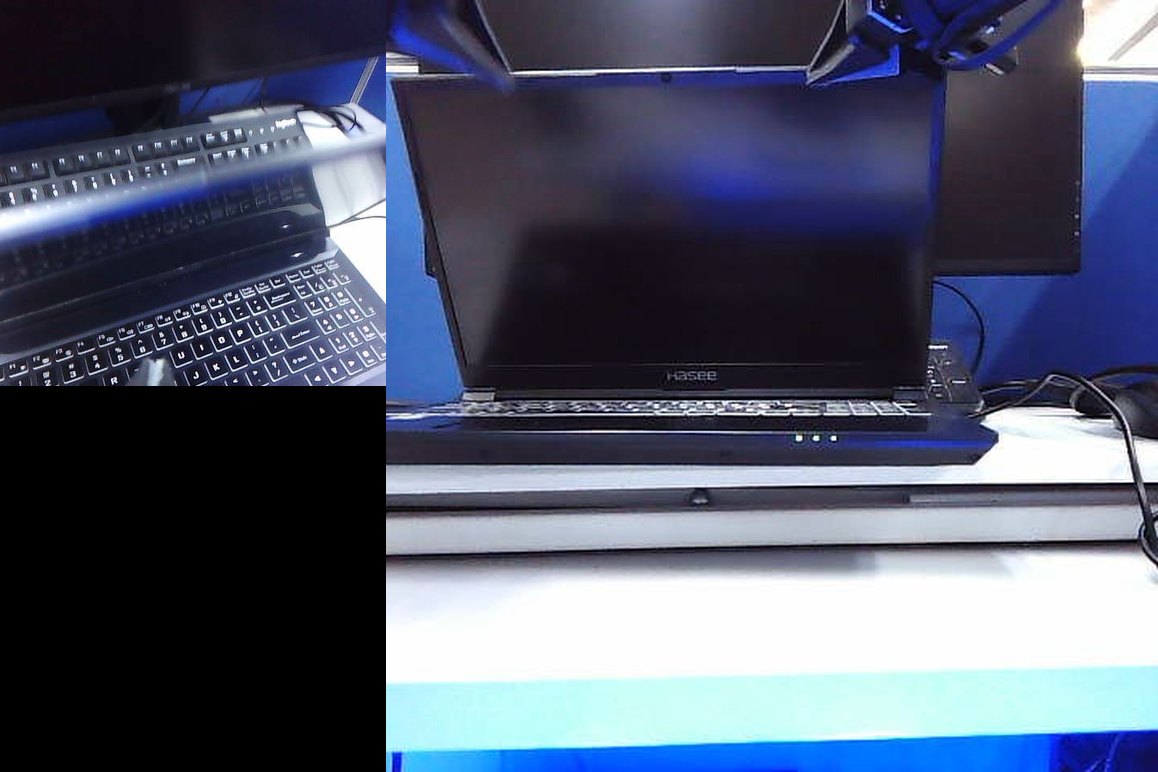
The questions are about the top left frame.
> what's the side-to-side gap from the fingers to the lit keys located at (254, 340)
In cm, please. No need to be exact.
Right 6 cm
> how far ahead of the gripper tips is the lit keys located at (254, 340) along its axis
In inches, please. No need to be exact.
7 in
